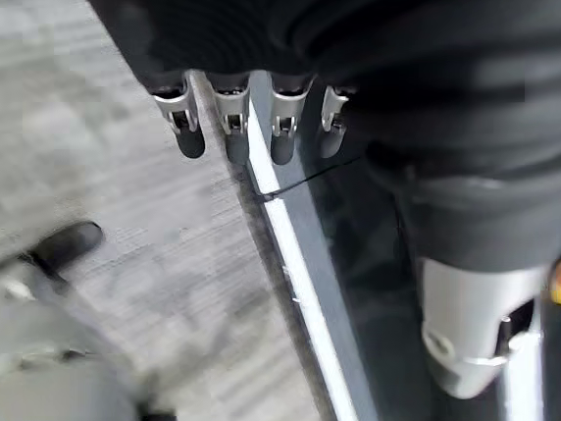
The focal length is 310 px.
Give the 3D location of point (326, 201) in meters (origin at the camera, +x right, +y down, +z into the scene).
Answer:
(0.097, -0.018, 0.665)

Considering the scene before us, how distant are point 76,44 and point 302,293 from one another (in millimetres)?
636

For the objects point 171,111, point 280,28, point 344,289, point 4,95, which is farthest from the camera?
point 344,289

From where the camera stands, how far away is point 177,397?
0.681 metres

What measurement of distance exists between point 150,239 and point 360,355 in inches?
22.08

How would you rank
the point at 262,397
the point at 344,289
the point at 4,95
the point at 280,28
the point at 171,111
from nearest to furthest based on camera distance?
the point at 280,28
the point at 171,111
the point at 4,95
the point at 344,289
the point at 262,397

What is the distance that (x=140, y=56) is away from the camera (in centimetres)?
9.0

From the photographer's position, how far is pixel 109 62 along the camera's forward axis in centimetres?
59.7

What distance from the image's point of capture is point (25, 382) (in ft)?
0.673

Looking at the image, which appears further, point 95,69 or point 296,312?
point 296,312

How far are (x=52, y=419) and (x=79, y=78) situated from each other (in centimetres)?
58.1

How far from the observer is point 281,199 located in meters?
0.606

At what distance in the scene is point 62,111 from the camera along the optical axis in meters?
0.564

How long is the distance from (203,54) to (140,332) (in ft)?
2.247

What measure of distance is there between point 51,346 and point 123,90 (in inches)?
20.26

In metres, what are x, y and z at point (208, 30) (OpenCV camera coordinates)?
(-0.016, -0.040, 0.072)

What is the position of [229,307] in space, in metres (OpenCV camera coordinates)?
(-0.124, 0.236, 0.733)

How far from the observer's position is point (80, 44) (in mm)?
575

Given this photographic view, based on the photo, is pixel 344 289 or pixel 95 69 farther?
pixel 344 289

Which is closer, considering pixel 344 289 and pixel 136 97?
pixel 136 97

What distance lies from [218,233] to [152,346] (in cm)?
28.1

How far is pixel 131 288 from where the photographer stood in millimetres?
625

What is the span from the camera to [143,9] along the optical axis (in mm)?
68
